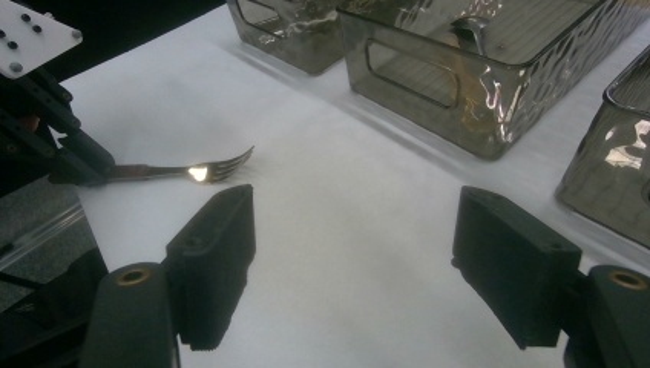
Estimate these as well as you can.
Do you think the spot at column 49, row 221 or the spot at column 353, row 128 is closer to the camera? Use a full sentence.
Looking at the spot at column 49, row 221 and the spot at column 353, row 128, what sits nearer the lens is the spot at column 353, row 128.
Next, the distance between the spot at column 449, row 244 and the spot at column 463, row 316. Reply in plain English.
Straight-line distance, the spot at column 449, row 244 to the spot at column 463, row 316: 4.3 cm.
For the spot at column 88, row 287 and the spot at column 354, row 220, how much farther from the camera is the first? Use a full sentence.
Behind the spot at column 354, row 220, at a greater camera distance, sits the spot at column 88, row 287, by 7.4 cm.
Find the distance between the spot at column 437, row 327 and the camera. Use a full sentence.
From the viewpoint of this photo, the spot at column 437, row 327 is 17.3 cm away.
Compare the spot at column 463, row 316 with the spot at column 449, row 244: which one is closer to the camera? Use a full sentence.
Of the spot at column 463, row 316 and the spot at column 449, row 244, the camera is closer to the spot at column 463, row 316.
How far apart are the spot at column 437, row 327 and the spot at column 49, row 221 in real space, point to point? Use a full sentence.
The distance from the spot at column 437, row 327 to the spot at column 49, row 221 is 150.2 cm.
